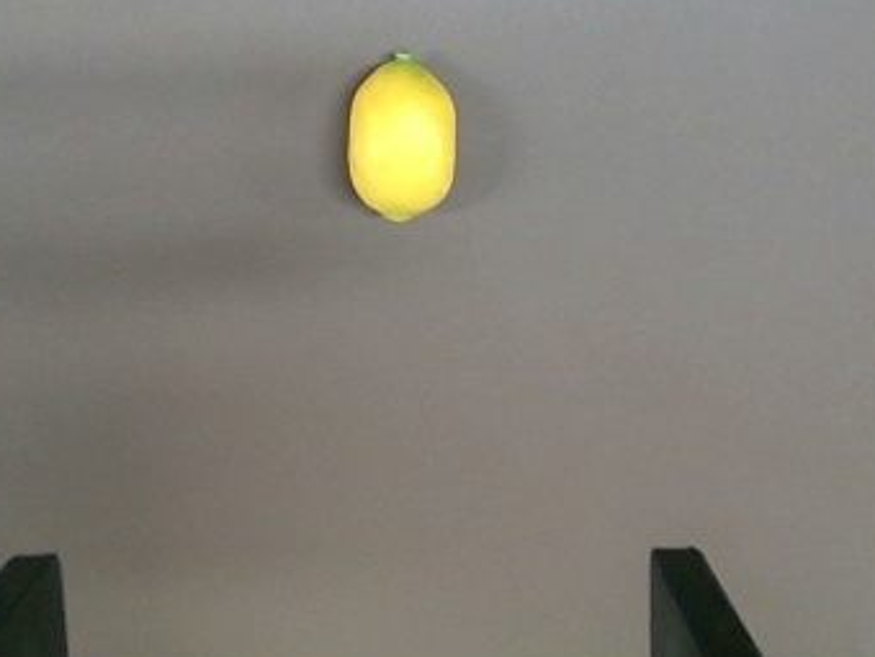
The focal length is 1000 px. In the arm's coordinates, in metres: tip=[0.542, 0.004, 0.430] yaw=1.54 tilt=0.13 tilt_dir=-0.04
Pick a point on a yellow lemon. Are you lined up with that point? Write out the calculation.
Yellow lemon: pixel (400, 153)
Going straight down, the gripper lands at: (398, 144)
Error right in the picture ≈ 0.000 m
Error up in the picture ≈ -0.005 m
Picture right, in the arm's axes = (cos(yaw), sin(yaw)) = (cos(1.54), sin(1.54)) = (0.031, 1.000)
Picture up, in the arm's axes = (-sin(yaw), cos(yaw)) = (-1.000, 0.031)
Move = error right * picture right + error up * picture up = 0.000 * (0.031, 1.000) + (-0.005) * (-1.000, 0.031) = (0.005, 0.000) m
New position = tip + move = (0.542, 0.004) + (0.005, 0.000) = (0.547, 0.004) m
Length of the move = sqrt(0.005^2 + 0.000^2) = 0.005 m
Lined up (within 0.02 m)? 0.005 < 0.02, so yes
